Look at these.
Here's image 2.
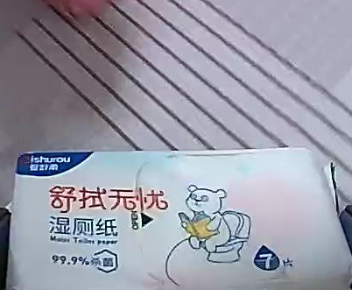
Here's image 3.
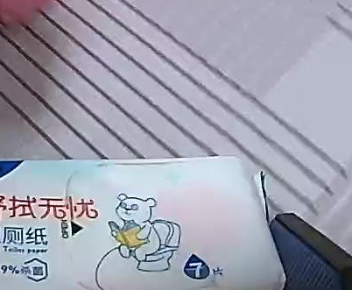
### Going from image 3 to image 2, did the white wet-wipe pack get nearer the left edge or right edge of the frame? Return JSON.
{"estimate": "right edge"}

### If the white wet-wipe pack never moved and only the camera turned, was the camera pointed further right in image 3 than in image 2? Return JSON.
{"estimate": "yes"}

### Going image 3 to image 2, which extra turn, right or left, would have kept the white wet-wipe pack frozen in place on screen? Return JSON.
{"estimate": "right"}

